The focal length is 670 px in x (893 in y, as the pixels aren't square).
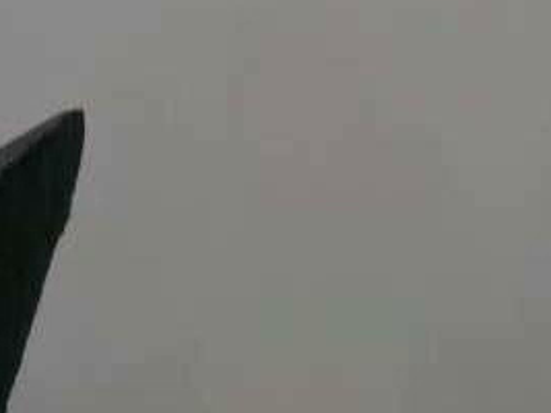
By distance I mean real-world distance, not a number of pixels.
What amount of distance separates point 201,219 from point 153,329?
76mm

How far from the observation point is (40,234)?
0.107 m

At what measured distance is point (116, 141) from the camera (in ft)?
1.657

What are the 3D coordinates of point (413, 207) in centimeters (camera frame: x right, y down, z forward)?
(9.9, 0.0, 48.0)

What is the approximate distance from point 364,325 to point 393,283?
0.032m

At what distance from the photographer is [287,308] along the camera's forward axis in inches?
19.88

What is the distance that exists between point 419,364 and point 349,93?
157 mm

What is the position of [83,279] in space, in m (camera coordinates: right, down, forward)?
(-0.147, 0.042, 0.526)

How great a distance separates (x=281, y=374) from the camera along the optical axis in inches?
20.22

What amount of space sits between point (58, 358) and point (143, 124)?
15.8 cm

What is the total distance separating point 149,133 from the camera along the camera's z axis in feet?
1.642

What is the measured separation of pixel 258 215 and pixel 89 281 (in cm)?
13.9

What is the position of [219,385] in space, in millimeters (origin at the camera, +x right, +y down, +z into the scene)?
(-42, 101, 522)

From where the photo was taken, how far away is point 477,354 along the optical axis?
0.489 meters

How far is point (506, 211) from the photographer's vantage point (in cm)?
47.0

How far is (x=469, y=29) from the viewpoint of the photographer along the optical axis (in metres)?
0.455

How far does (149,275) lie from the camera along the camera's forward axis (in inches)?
20.37

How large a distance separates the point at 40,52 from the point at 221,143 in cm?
14.8
